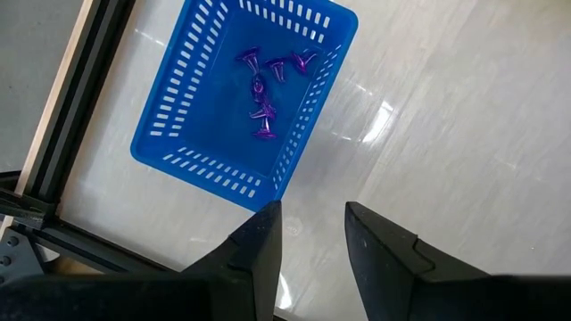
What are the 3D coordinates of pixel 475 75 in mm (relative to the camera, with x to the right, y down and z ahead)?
(162, -76, 247)

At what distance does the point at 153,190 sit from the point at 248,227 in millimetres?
219

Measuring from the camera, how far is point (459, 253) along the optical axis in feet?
0.876

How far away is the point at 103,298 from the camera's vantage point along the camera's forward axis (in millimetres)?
36

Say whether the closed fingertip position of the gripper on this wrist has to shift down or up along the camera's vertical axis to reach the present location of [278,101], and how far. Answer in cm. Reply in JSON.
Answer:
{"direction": "up", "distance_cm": 7.3}

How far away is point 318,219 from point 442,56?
0.180 m

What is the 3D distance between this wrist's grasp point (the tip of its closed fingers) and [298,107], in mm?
155

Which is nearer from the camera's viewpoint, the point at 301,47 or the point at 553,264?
the point at 301,47

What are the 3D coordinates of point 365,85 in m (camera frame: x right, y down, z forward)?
(0.067, -0.068, 0.251)

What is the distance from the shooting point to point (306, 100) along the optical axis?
24.1 cm

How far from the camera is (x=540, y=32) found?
0.242 metres

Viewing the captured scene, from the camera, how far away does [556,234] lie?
26.2cm

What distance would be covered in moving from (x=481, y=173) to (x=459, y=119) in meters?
0.053

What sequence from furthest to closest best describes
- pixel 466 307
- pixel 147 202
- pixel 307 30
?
pixel 147 202, pixel 307 30, pixel 466 307

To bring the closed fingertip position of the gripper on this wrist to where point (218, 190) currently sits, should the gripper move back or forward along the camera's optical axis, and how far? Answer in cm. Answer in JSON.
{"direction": "forward", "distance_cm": 9.8}

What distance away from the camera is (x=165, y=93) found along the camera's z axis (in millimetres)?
207

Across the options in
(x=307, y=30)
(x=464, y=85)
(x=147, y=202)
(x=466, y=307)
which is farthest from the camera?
(x=147, y=202)

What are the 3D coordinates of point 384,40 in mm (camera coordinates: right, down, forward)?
(83, -105, 246)

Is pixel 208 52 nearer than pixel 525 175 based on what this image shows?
Yes

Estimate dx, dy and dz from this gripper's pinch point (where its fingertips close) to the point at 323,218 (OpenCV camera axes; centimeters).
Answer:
(2.2, 3.2, 15.7)

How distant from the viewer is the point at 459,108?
251mm

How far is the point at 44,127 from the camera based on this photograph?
0.252m

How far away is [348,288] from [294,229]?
3.05 inches

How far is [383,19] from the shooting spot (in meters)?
0.244

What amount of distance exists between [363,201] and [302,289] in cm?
10.3

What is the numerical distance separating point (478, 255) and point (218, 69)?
0.953ft

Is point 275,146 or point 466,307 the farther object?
point 275,146
